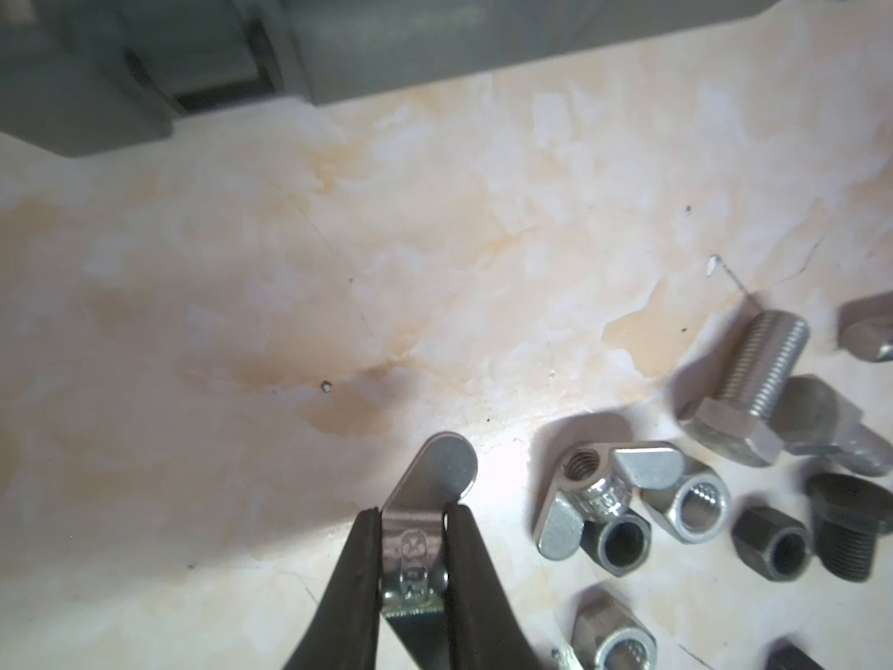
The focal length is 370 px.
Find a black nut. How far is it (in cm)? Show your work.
Position in the image: (773, 545)
Edge pixels: (756, 571), (787, 516)
Span in the image = √((787 - 756)² + (571 - 516)²) = 63 px
Actual span ≈ 2.2 cm
Distance from the camera = focal length · actual span / span in the image = 370 · 2.2 / 63 = 12.9 cm
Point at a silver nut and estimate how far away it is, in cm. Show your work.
Position in the image: (691, 508)
Edge pixels: (661, 526), (722, 481)
Span in the image = √((722 - 661)² + (526 - 481)²) = 76 px
Actual span ≈ 2.6 cm
Distance from the camera = focal length · actual span / span in the image = 370 · 2.6 / 76 = 12.7 cm
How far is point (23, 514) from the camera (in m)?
0.108
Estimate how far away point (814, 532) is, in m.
0.151
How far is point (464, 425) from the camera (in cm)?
12.7
